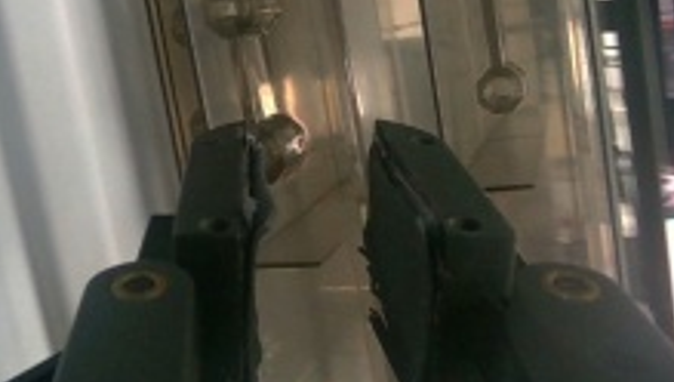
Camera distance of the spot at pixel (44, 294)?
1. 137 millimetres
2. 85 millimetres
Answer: 1.
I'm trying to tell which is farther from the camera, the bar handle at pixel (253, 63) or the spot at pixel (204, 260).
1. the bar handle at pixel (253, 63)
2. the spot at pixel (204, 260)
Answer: 1.
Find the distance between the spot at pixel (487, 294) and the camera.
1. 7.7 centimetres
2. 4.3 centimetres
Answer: 1.
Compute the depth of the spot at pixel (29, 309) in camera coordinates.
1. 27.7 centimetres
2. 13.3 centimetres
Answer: 2.
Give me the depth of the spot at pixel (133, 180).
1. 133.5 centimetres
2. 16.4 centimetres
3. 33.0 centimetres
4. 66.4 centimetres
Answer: 2.
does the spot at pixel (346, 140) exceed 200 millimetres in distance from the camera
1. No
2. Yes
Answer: 1.
